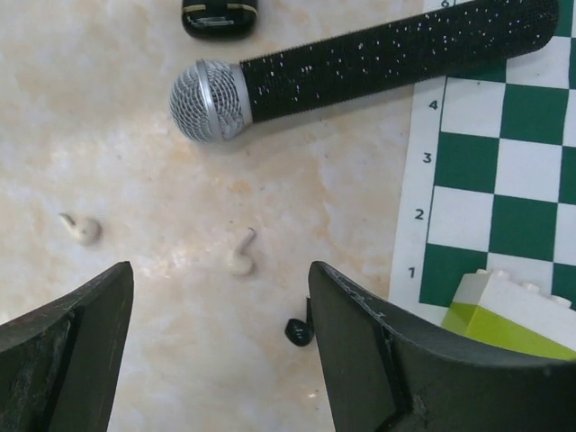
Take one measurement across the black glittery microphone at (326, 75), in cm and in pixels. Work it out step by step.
Actual size ~ 23.0 cm
Edge pixels: (170, 110), (556, 25)
Size in the image = sqrt((556 - 170)**2 + (110 - 25)**2) = 395 px
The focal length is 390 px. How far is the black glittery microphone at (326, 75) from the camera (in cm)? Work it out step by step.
Distance from the camera = focal length * actual size / size in the image = 390 * 23.0 / 395 = 22.7 cm
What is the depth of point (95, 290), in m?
0.112
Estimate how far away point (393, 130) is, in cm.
25.7
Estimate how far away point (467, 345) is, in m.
0.076
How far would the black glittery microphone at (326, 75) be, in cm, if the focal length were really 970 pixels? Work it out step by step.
Distance from the camera = focal length * actual size / size in the image = 970 * 23.0 / 395 = 56.5 cm
